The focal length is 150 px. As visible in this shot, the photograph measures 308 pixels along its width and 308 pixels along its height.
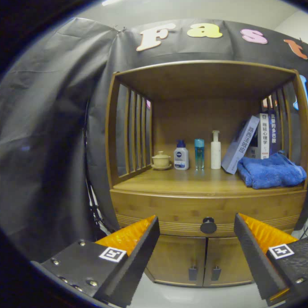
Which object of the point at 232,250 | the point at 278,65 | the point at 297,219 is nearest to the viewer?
the point at 297,219

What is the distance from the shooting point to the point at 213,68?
0.373 metres

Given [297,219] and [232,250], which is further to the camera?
[232,250]

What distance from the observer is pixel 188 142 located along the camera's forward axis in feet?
2.479

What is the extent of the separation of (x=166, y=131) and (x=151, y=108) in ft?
0.574

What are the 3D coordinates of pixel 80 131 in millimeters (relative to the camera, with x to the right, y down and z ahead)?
(-468, -161, 823)

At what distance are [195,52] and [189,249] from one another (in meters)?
1.233

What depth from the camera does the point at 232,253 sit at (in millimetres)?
311

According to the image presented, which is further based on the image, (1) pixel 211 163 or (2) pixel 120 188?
(1) pixel 211 163

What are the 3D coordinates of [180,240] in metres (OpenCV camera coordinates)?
(0.058, 0.297, 0.367)

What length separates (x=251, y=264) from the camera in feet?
0.180

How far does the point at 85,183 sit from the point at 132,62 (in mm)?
1019

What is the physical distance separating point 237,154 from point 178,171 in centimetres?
27.6

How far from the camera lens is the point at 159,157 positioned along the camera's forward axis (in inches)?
26.95

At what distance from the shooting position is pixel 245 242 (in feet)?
0.259

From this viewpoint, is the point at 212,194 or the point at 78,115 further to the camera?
the point at 78,115

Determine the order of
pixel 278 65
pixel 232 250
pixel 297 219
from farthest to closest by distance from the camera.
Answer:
pixel 278 65 → pixel 232 250 → pixel 297 219

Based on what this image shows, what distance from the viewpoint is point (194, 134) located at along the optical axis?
0.741m

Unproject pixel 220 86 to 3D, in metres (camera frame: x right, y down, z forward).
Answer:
(0.254, -0.335, 0.510)

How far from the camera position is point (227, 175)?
0.493 m

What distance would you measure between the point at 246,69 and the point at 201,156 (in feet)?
1.557

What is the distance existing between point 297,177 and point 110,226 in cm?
113.5

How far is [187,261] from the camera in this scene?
14.75 inches
